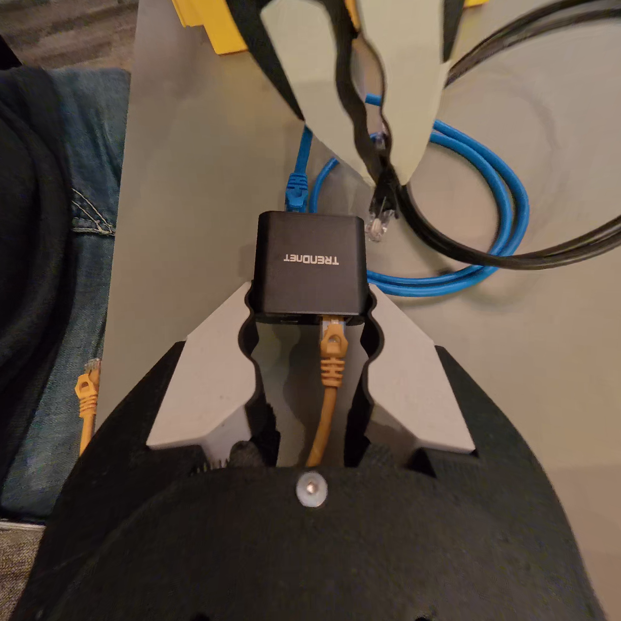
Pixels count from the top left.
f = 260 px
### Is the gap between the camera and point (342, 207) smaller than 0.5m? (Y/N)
Y

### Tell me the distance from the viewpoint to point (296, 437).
Seen from the camera, point (296, 437) lies at a depth of 0.152m.

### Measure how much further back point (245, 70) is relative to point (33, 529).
From the camera, point (245, 70) is more distant than point (33, 529) by 0.087m.

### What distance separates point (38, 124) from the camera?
Looking through the camera, point (38, 124) is about 0.238m away.

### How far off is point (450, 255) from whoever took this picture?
Along the camera's viewing axis, point (450, 255) is 0.163m out.

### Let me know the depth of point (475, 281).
Point (475, 281) sits 0.161m from the camera.

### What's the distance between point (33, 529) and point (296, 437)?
Point (33, 529) and point (296, 437) sit about 0.188m from each other.

